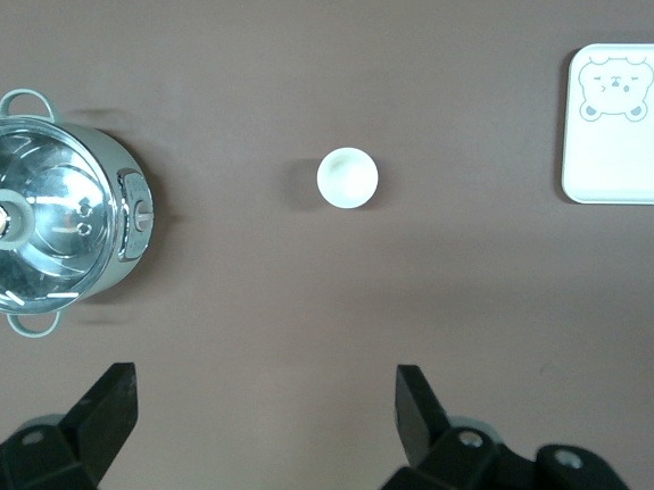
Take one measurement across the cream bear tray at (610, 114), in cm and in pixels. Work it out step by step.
Real size ≈ 22.0 cm
Edges: (607, 44), (607, 202)
Size in pixels = 202 - 44 = 158 px
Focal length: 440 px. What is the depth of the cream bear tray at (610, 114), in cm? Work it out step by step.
Distance = focal length * real size / size in pixels = 440 * 22.0 / 158 = 61.3 cm
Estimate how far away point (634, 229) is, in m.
0.635
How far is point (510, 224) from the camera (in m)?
0.642
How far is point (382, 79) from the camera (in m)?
0.630
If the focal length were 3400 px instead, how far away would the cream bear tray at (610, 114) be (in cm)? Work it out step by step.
Distance = focal length * real size / size in pixels = 3400 * 22.0 / 158 = 473.4 cm
